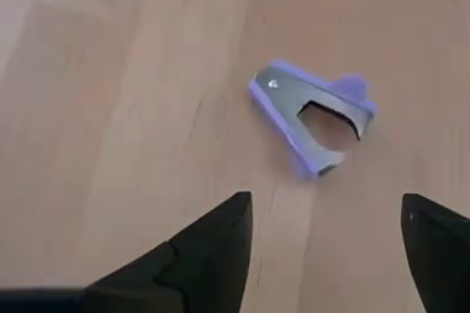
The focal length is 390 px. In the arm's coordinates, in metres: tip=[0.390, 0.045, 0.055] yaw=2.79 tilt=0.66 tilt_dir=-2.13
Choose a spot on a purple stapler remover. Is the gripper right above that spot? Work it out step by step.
Purple stapler remover: at (286, 88)
Where the gripper would land: (293, 228)
Gap right in the picture ≈ -0.006 m
Gap up in the picture ≈ 0.060 m
Picture right, in the arm's axes = (cos(yaw), sin(yaw)) = (cos(2.79), sin(2.79)) = (-0.939, 0.344)
Picture up, in the arm's axes = (-sin(yaw), cos(yaw)) = (-0.344, -0.939)
Move = gap right × picture right + gap up × picture up = -0.006 × (-0.939, 0.344) + 0.060 × (-0.344, -0.939) = (-0.015, -0.058) m
New position = tip + move = (0.390, 0.045) + (-0.015, -0.058) = (0.375, -0.013) m
Length of the move = √((-0.015)² + (-0.058)²) = 0.060 m
Lined up (within 0.02 m)? 0.060 ≥ 0.02, so no
